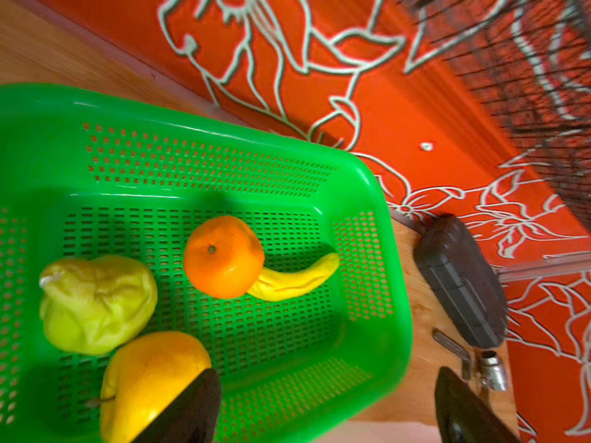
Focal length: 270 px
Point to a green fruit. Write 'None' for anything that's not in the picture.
97,302
